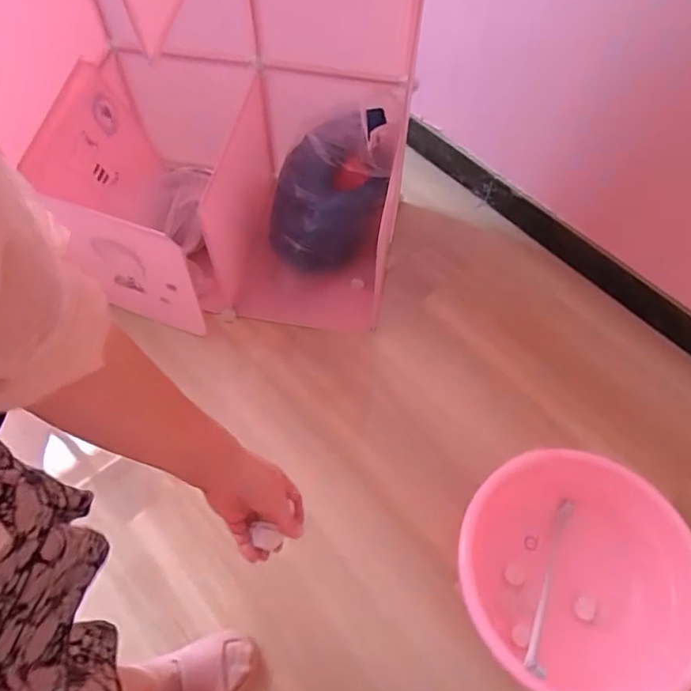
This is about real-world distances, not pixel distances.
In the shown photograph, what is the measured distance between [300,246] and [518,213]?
0.591 metres

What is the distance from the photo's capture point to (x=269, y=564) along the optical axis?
42.17 inches

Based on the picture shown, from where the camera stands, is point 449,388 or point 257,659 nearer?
point 257,659

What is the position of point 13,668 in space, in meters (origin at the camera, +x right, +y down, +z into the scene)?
(-0.294, 0.286, 0.518)

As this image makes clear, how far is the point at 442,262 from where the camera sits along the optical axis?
1.474m

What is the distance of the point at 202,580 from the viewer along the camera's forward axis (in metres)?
1.077

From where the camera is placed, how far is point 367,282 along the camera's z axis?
1.338 meters

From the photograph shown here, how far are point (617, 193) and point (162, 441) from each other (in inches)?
47.71

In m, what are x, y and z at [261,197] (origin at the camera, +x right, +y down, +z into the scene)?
(-0.231, -0.410, 1.540)

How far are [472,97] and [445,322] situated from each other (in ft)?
1.786

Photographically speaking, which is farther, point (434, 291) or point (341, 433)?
point (434, 291)

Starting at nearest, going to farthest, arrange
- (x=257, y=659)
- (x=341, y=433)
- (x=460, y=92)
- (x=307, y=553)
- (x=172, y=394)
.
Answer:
1. (x=172, y=394)
2. (x=257, y=659)
3. (x=307, y=553)
4. (x=341, y=433)
5. (x=460, y=92)

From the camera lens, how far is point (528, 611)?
1.071m

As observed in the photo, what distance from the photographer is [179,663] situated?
94.2 centimetres

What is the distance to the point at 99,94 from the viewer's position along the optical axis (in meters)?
1.331

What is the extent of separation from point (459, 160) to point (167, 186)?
76.3 cm

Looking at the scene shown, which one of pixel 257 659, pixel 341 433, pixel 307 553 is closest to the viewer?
pixel 257 659

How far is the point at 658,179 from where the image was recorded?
1217 mm

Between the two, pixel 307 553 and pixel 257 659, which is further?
pixel 307 553

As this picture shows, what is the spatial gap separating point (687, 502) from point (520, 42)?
99.5cm

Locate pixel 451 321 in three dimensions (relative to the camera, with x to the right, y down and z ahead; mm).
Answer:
(265, -62, 1411)

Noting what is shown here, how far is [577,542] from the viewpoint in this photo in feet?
3.527

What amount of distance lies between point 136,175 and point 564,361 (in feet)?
3.603
